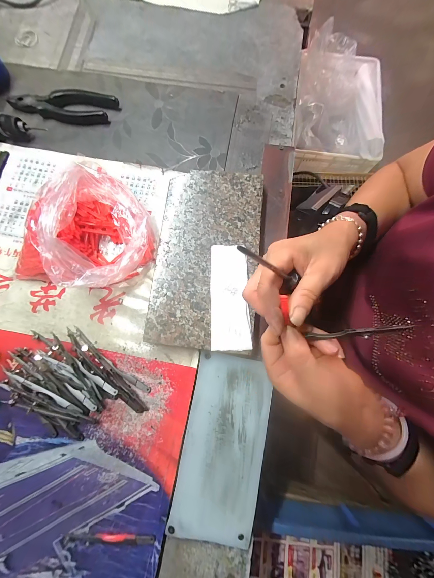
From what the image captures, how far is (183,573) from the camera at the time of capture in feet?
0.759

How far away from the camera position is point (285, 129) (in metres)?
0.333

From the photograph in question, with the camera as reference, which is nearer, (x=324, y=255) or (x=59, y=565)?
(x=324, y=255)

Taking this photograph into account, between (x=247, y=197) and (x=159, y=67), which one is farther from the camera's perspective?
(x=159, y=67)

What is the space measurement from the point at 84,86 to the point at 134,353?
43.9cm

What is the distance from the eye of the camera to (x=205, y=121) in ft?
1.111

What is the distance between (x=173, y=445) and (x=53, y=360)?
7.03 inches

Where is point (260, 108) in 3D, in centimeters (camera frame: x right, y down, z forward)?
(7.2, -29.6, 34.2)

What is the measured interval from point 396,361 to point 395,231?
0.509 feet

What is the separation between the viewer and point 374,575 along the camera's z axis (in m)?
0.380

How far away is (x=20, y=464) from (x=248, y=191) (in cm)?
44.3

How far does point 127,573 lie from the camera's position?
231 millimetres

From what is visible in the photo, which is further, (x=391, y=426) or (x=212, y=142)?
(x=212, y=142)

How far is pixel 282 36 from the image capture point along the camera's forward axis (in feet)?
1.221

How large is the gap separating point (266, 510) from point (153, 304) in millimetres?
394

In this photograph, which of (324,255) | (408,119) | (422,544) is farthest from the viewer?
(408,119)

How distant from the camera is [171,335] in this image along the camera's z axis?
25.4 centimetres

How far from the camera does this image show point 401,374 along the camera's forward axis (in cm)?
23.0

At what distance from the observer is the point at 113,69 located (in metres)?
0.360

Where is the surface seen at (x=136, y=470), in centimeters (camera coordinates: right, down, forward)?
(-9.6, 21.7, 24.9)

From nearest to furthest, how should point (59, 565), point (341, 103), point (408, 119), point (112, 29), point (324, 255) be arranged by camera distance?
point (324, 255), point (59, 565), point (112, 29), point (341, 103), point (408, 119)

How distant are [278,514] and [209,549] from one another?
17.6cm

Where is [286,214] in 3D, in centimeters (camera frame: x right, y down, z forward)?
(10.2, -10.9, 30.5)
